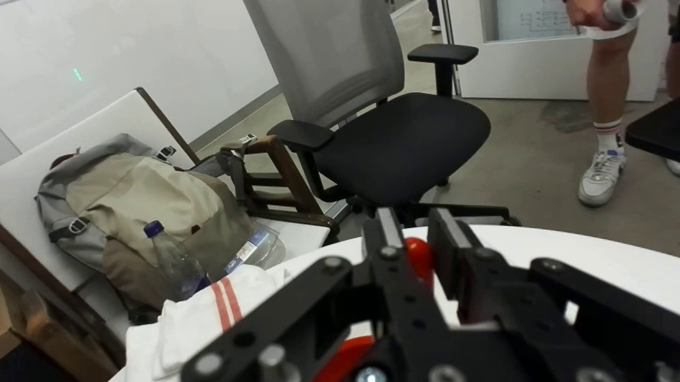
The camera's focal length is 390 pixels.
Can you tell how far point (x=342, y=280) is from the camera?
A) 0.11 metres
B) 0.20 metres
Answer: A
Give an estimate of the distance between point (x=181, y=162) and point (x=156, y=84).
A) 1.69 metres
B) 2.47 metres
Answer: A
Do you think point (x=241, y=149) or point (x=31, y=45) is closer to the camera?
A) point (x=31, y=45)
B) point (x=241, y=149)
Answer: B
